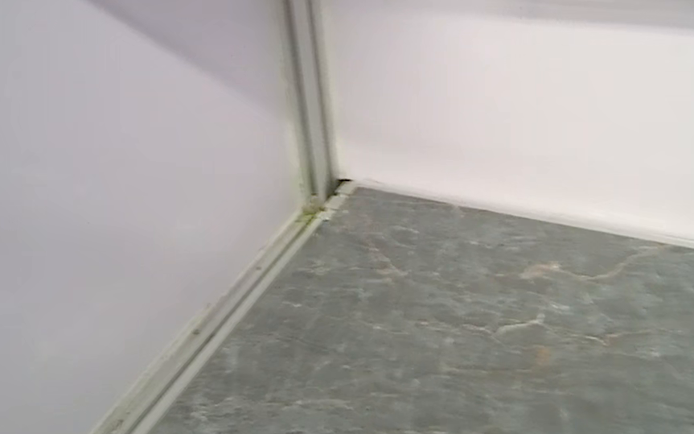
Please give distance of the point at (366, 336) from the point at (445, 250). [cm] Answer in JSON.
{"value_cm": 11.7}
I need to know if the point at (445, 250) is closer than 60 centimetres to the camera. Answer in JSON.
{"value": true}
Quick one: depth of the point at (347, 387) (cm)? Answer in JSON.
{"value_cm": 36.7}
